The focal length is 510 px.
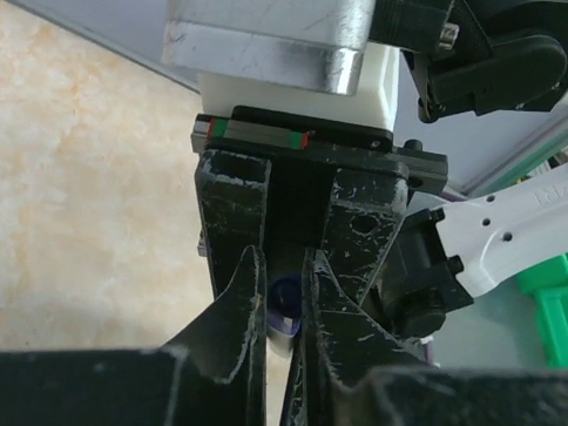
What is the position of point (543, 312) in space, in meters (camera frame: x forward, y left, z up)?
(0.672, -0.346, -0.132)

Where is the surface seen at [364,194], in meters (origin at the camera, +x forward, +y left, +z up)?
(0.141, -0.022, 0.005)

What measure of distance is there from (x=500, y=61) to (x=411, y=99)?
504mm

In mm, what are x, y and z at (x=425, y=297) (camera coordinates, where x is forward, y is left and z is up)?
(397, -111, -66)

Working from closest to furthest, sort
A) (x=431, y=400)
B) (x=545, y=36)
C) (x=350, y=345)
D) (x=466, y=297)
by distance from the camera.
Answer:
(x=431, y=400) → (x=350, y=345) → (x=545, y=36) → (x=466, y=297)

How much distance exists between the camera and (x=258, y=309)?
0.331 feet

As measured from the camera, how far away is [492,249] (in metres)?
0.379

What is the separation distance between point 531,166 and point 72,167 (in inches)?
24.26

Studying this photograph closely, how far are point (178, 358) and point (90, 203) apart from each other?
1.411ft

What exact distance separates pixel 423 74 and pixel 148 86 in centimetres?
40.7

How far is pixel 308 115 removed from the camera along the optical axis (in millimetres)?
151

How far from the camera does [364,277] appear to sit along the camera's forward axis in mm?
158

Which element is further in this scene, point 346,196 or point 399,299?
point 399,299

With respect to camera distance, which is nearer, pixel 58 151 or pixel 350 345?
pixel 350 345

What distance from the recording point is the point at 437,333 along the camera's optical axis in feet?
1.895

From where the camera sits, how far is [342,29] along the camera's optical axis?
0.315ft

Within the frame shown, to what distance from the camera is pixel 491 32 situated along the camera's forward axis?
19.8 centimetres

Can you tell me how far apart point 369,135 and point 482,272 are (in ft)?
0.891

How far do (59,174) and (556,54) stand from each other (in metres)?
0.384

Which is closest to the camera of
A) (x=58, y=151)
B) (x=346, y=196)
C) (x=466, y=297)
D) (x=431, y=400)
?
(x=431, y=400)

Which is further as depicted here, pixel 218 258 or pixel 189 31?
pixel 218 258

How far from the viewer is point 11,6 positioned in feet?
1.672

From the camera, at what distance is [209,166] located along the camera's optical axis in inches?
5.65
